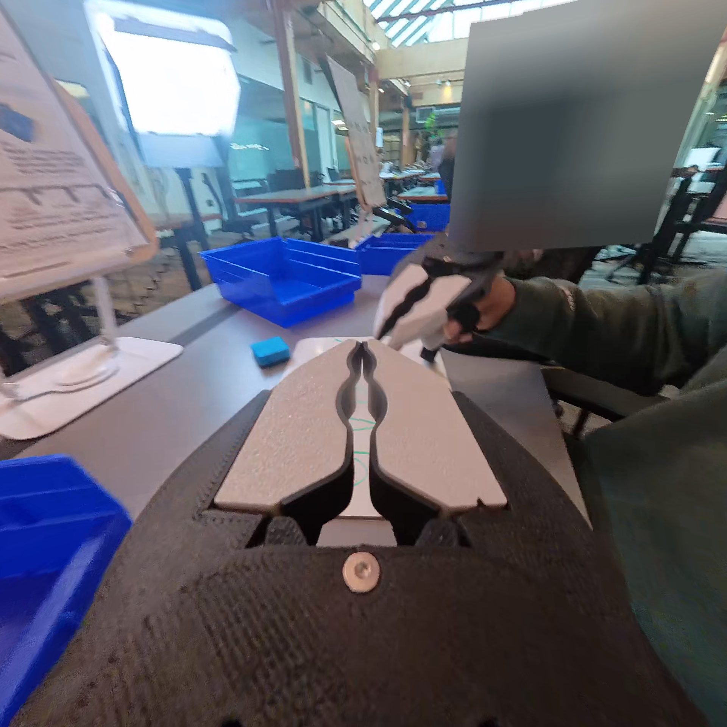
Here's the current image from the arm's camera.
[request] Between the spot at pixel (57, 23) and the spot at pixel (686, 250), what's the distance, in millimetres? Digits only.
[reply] 7300
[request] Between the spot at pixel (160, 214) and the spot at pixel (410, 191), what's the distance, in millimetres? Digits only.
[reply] 2311
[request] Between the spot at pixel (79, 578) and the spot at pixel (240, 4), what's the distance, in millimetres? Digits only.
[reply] 6709
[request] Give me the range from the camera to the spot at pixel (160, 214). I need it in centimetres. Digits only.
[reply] 220.7
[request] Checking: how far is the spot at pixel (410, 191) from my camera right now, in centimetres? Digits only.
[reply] 319.5
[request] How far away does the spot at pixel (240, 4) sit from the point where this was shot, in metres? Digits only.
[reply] 4.240
